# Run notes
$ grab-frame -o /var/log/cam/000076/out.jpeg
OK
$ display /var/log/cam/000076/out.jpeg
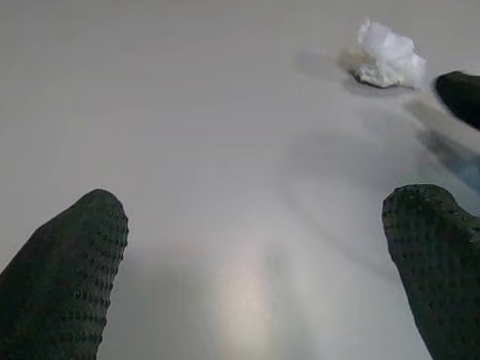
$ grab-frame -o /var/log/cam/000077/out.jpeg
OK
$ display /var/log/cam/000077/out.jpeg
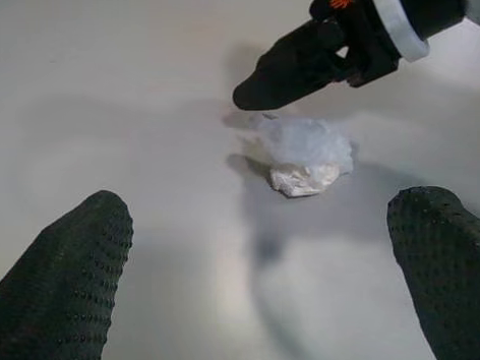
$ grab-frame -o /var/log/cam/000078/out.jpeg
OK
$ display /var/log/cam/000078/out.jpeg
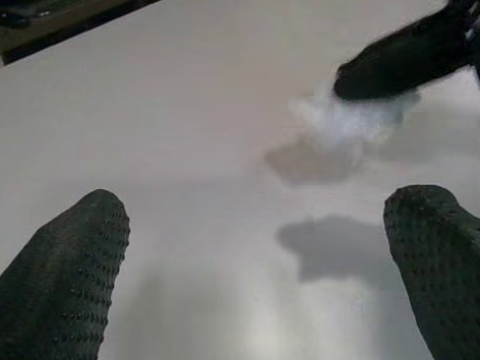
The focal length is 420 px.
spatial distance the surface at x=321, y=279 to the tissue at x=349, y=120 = 10 centimetres
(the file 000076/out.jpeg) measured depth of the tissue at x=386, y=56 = 35 centimetres
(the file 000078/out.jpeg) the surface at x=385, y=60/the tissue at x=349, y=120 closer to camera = the surface at x=385, y=60
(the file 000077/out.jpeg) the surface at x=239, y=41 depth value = 40 centimetres
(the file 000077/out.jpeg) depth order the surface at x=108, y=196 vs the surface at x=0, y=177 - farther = the surface at x=0, y=177
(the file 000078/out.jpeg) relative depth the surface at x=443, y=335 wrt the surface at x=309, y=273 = -17 centimetres
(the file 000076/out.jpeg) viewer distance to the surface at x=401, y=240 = 10 centimetres
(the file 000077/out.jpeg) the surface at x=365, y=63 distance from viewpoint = 24 centimetres
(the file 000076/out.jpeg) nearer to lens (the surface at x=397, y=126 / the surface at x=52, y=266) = the surface at x=52, y=266
